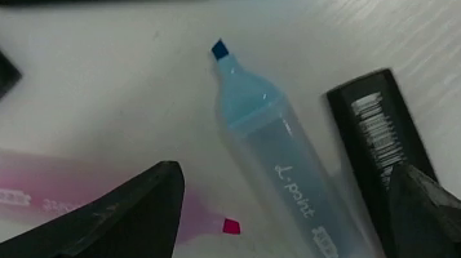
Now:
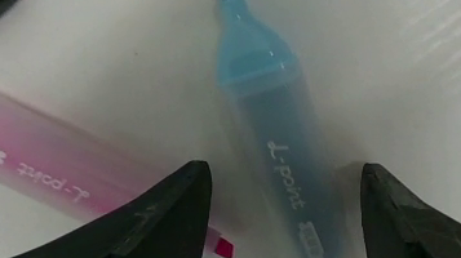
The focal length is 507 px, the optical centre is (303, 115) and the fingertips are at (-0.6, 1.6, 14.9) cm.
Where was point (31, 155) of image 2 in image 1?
[53, 192]
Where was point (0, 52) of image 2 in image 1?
[12, 122]
